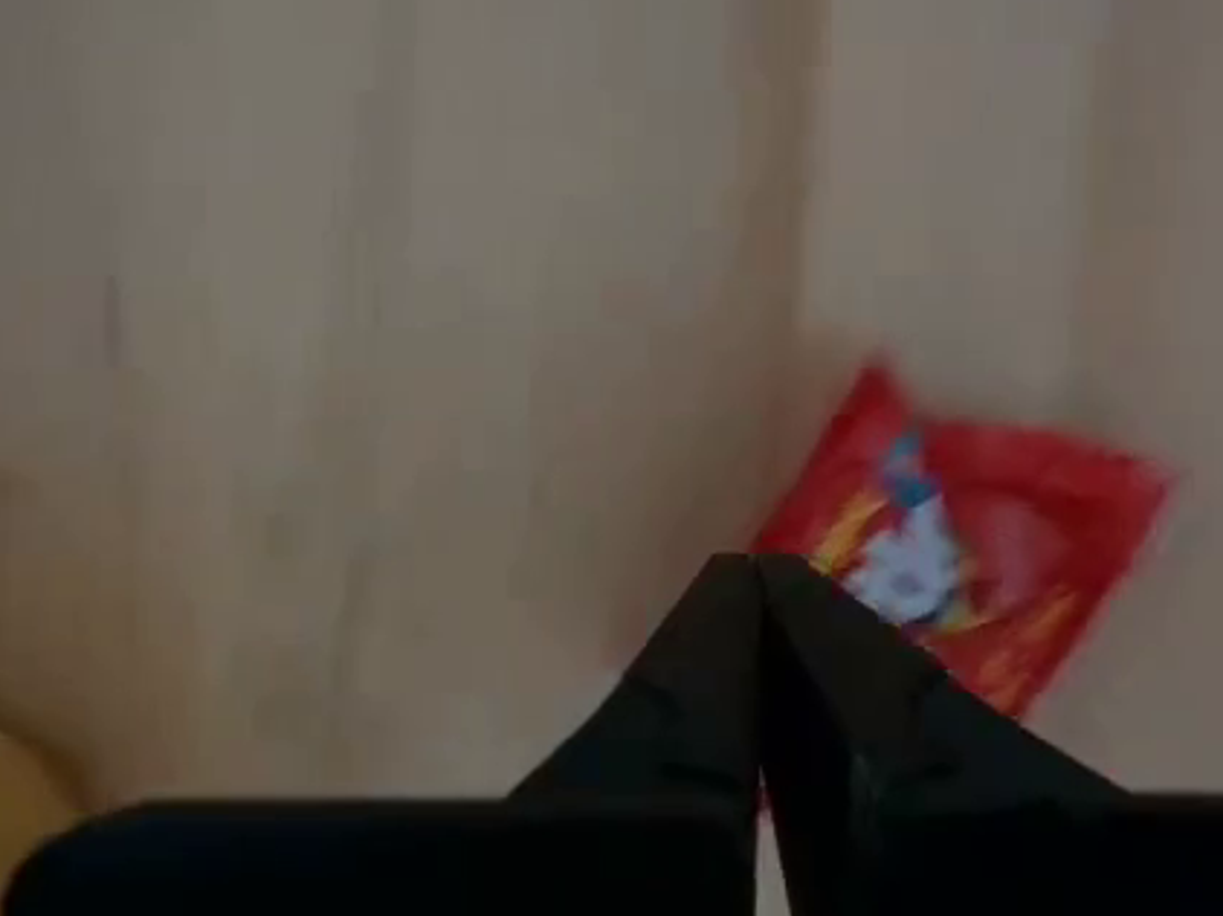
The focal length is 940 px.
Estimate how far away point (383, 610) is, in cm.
15.0
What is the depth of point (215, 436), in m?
0.15
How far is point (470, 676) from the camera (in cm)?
15.3
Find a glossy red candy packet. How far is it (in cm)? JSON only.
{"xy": [972, 523], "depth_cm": 14.6}
